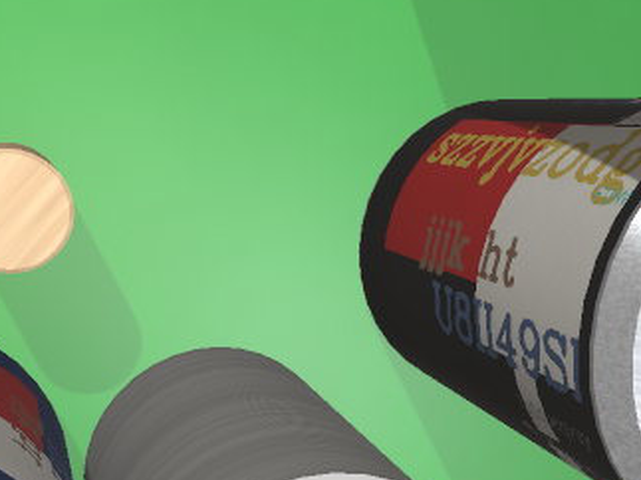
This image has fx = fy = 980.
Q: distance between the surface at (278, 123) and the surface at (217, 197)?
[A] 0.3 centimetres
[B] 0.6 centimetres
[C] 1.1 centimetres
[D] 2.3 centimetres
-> D
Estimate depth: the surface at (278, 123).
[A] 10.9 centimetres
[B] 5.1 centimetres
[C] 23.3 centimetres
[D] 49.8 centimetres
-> C
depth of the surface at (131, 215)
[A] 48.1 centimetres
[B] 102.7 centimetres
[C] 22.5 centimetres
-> C
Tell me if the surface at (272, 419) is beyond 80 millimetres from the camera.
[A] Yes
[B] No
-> A
